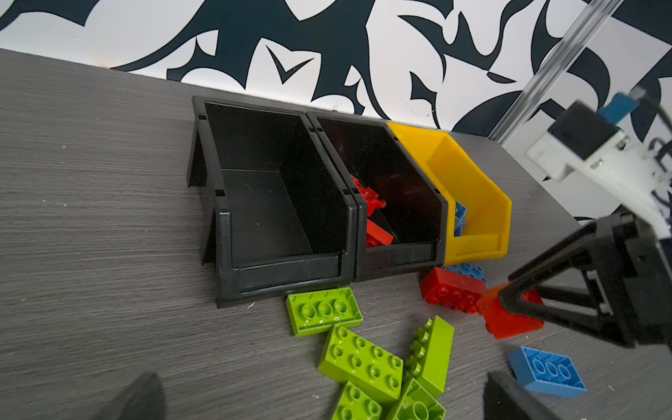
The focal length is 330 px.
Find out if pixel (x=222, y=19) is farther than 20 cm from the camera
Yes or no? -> yes
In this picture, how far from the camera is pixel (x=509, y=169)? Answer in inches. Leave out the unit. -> 29.7
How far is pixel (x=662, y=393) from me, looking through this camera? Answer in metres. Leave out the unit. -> 0.425
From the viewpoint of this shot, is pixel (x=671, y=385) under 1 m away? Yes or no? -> yes
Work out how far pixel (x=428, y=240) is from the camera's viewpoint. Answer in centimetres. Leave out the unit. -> 37.0
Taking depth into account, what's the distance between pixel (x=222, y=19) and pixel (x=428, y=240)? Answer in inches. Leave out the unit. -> 16.2
